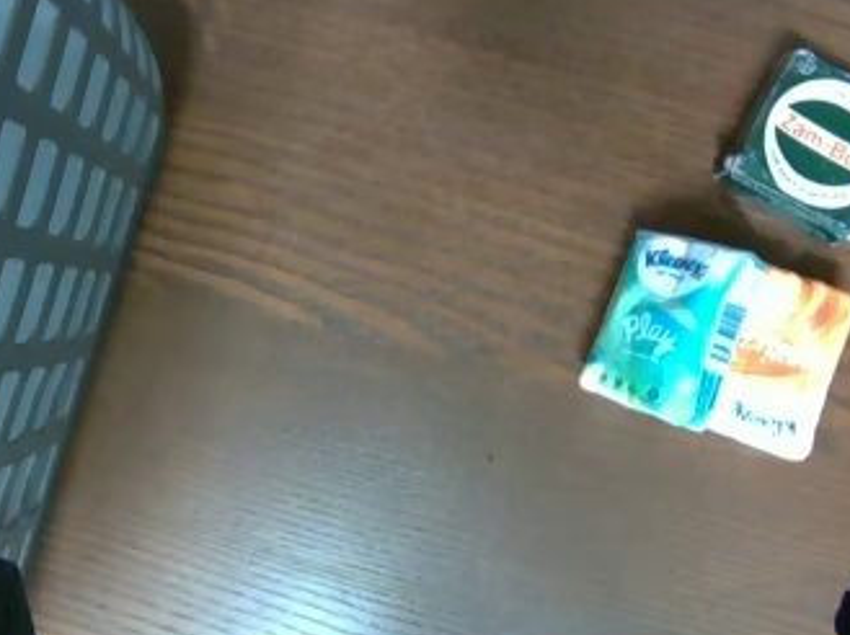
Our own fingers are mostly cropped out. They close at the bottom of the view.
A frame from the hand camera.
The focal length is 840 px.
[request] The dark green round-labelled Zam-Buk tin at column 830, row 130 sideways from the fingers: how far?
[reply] Approximately 173mm to the right.
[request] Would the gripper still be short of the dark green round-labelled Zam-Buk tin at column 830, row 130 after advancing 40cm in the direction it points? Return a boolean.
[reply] false
